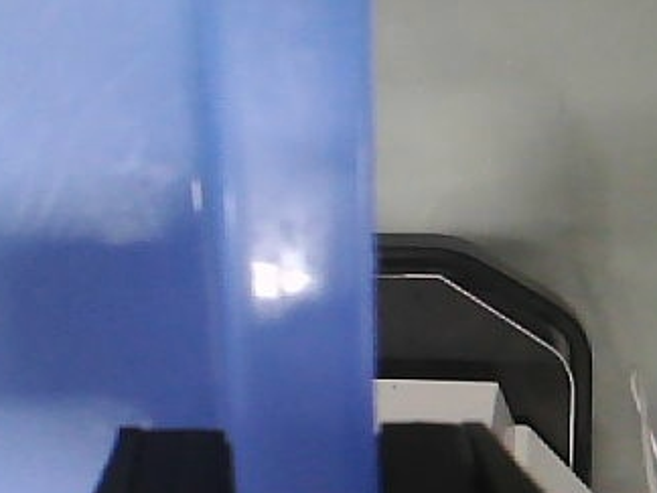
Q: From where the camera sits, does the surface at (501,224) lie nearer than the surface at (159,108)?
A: no
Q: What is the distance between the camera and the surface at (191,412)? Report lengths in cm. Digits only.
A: 14.7
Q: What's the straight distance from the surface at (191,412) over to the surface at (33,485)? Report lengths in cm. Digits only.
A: 2.7
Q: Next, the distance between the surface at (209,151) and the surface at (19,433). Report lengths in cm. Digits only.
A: 5.1
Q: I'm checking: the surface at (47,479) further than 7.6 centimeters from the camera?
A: yes
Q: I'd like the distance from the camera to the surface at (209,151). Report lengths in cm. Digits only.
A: 13.5
